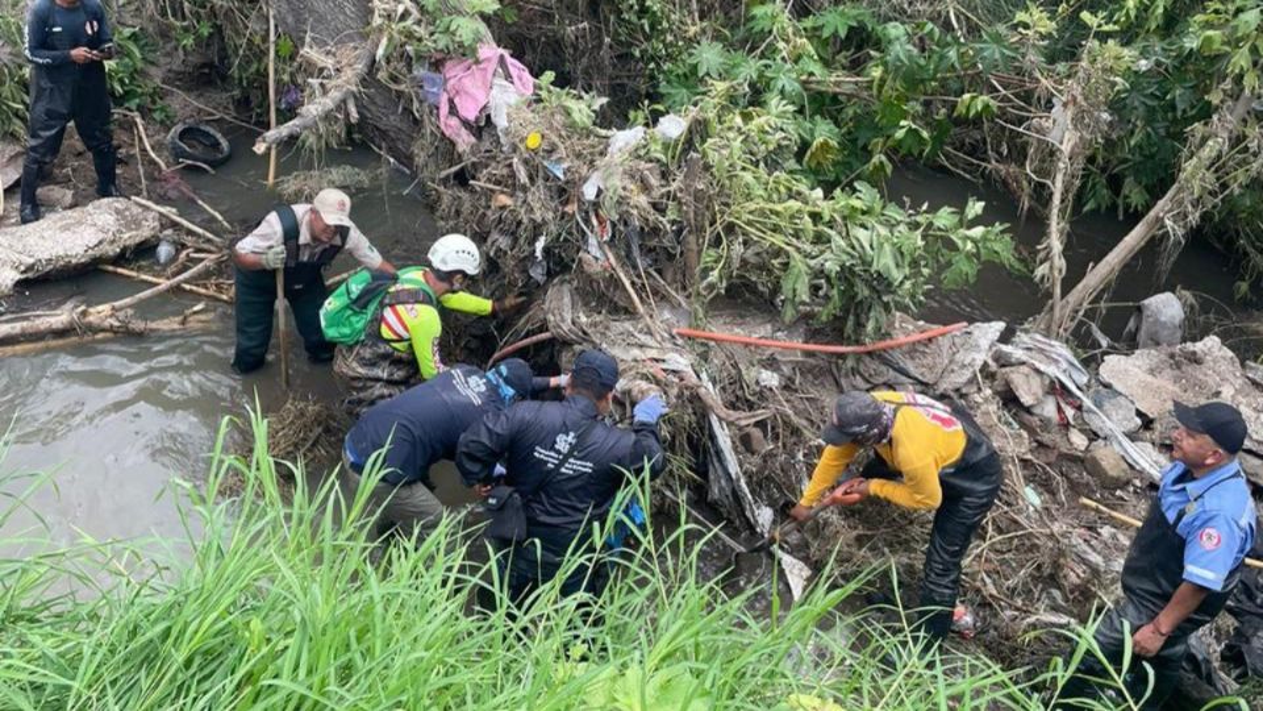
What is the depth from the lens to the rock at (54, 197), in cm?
803.9
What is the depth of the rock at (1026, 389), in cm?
680.9
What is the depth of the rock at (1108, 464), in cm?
656.6
